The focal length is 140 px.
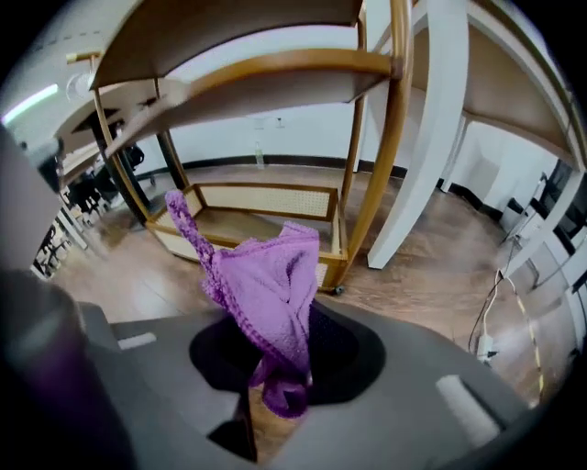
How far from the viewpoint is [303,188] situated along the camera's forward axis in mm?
453

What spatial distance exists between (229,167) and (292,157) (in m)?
0.62

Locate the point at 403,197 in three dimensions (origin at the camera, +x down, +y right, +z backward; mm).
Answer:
(-76, 249, -263)

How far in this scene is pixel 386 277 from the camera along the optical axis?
1.286 feet

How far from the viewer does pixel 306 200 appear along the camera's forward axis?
488 mm

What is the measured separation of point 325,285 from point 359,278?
13.1 centimetres

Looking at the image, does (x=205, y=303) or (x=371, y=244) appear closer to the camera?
(x=205, y=303)

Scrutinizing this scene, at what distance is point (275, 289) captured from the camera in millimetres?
89

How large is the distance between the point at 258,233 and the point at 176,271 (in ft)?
1.16

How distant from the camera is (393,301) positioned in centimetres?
33.6

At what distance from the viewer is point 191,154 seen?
4.180ft

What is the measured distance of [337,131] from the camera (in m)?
0.88

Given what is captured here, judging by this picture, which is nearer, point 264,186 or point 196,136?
point 264,186

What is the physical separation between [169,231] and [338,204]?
522 mm

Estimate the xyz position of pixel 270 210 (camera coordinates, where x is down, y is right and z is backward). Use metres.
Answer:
(-0.084, -0.097, -0.557)

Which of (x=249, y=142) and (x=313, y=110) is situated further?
(x=249, y=142)

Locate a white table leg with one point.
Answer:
(431, 139)

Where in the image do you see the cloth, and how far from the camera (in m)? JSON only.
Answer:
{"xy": [271, 294], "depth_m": 0.087}

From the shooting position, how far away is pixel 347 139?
2.965 feet
